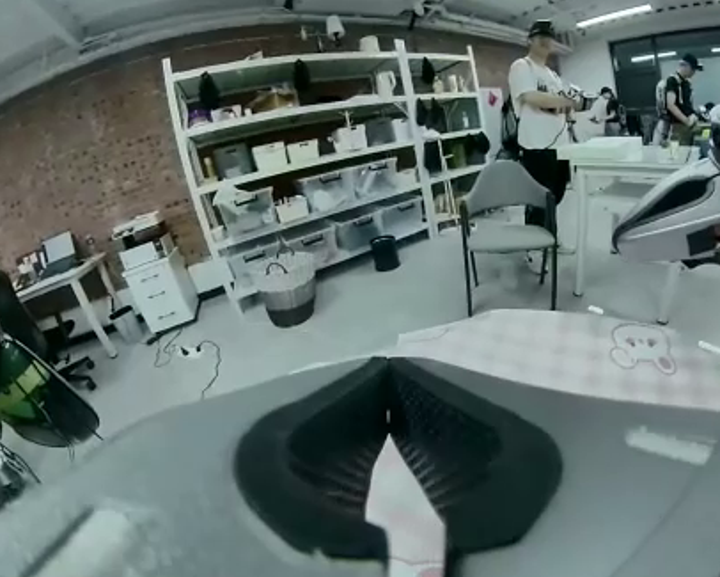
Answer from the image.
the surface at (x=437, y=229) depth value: 2.67 metres
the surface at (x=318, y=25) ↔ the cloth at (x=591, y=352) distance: 3.34 metres
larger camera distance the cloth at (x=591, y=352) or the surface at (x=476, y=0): The surface at (x=476, y=0)
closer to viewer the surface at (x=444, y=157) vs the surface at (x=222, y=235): The surface at (x=222, y=235)
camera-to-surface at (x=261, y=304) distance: 2.25 metres
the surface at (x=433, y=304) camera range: 1.75 metres
